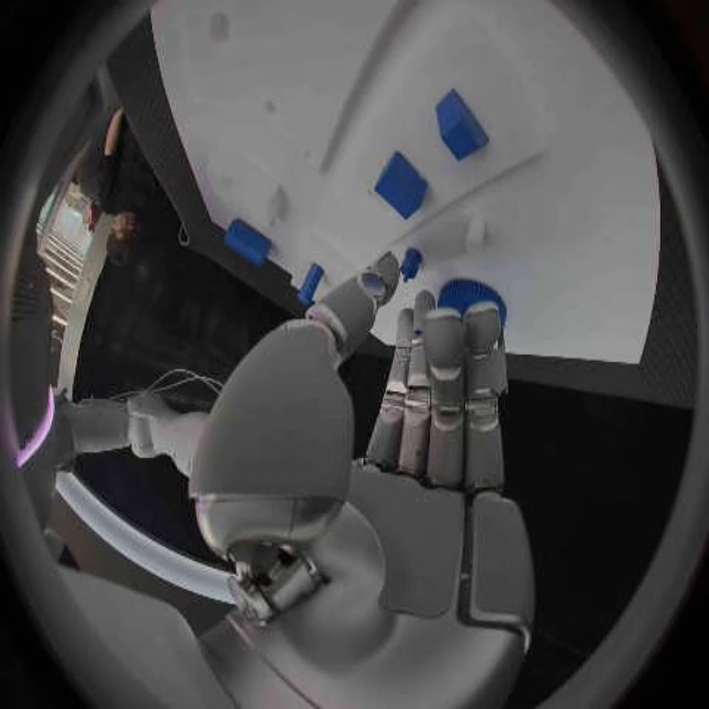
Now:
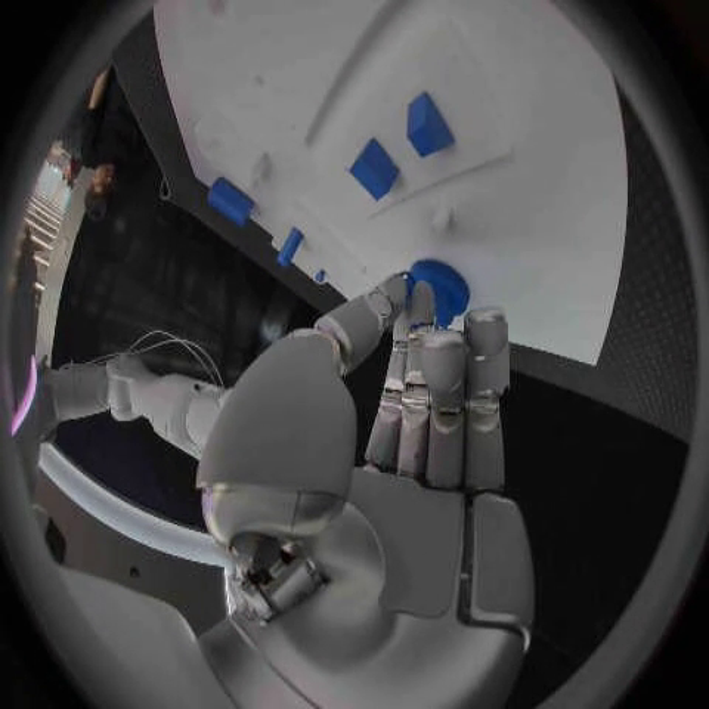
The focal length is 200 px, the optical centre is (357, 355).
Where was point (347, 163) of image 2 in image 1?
[370, 182]
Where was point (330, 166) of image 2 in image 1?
[349, 192]
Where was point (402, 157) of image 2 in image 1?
[429, 168]
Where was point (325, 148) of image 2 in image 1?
[343, 173]
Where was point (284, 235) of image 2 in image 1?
[303, 272]
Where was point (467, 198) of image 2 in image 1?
[501, 206]
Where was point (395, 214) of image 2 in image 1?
[422, 236]
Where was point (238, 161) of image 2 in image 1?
[253, 198]
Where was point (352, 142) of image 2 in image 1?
[372, 161]
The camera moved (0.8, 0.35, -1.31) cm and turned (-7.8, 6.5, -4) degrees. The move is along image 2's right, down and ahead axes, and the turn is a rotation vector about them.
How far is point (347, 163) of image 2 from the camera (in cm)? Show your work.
Match in image 1: (370, 182)
Lens distortion: too large to triangulate
Estimated depth ≈ 10.7 cm
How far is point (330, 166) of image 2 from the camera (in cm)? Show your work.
Match in image 1: (349, 192)
Lens distortion: too large to triangulate
Estimated depth ≈ 11.6 cm
